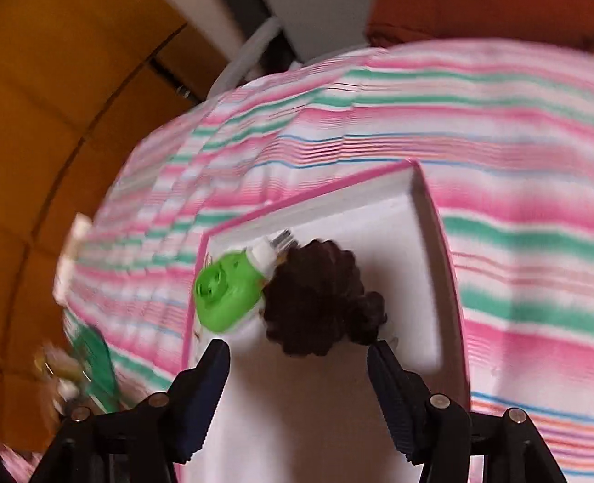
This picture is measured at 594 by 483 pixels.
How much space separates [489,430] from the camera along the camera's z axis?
5.5cm

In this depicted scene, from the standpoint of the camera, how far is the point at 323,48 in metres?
0.749

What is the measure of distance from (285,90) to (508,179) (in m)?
0.300

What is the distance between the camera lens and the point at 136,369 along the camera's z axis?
10.16 inches

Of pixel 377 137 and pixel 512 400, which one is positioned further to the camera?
pixel 377 137

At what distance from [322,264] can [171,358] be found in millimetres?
196

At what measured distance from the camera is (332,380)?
0.495 feet

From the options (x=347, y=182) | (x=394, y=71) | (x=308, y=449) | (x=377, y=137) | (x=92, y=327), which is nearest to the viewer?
(x=308, y=449)

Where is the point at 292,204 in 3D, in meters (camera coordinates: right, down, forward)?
(-0.003, -0.027, 0.204)

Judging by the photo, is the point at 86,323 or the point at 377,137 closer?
the point at 377,137

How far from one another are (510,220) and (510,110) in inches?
4.26

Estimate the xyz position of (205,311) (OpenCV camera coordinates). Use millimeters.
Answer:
(-65, 48, 187)

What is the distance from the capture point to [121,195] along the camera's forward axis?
56.6cm

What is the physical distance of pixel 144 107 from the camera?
846 mm

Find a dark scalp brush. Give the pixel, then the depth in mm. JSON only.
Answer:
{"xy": [315, 300], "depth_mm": 132}

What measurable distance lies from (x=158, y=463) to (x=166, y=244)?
31.5 cm

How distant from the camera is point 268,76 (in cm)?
40.9

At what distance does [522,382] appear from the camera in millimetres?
100
